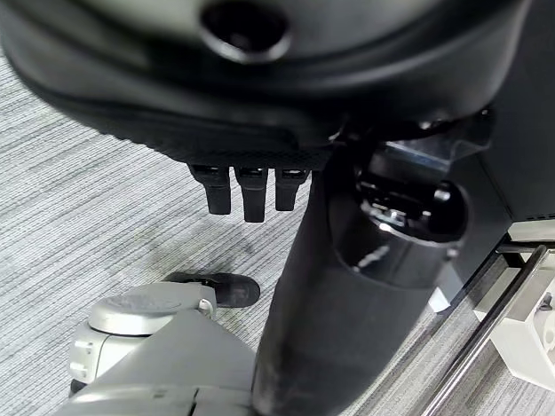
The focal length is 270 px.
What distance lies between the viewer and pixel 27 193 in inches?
21.18

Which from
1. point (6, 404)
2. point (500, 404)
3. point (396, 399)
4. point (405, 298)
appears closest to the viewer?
point (405, 298)

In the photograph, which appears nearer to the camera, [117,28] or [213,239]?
[117,28]

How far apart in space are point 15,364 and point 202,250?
38.9 cm

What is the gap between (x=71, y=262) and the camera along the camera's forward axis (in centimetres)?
54.3

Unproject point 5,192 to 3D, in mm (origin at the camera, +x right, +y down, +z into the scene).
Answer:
(-513, -28, 528)

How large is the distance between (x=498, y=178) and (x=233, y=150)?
0.803 meters

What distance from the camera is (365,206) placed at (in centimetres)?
6.9

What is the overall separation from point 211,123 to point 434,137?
0.174 feet

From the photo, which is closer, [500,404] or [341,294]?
[341,294]

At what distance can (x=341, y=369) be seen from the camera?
0.285 ft

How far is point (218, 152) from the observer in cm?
8.0

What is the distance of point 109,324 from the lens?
245 millimetres

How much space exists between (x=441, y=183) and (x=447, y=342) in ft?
2.698

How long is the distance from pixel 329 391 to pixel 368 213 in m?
0.066

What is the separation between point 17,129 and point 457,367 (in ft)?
3.195

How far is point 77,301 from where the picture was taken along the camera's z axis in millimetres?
538

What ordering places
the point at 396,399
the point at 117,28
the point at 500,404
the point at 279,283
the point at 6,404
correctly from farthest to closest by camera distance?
1. the point at 500,404
2. the point at 396,399
3. the point at 6,404
4. the point at 279,283
5. the point at 117,28

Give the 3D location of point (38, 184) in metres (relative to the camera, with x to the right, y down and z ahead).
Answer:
(-0.463, -0.046, 0.544)

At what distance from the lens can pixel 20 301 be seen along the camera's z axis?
1.690ft

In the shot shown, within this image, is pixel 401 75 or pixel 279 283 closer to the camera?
pixel 401 75

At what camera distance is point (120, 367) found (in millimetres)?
172

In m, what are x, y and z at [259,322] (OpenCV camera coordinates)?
(-0.041, 0.267, 0.621)
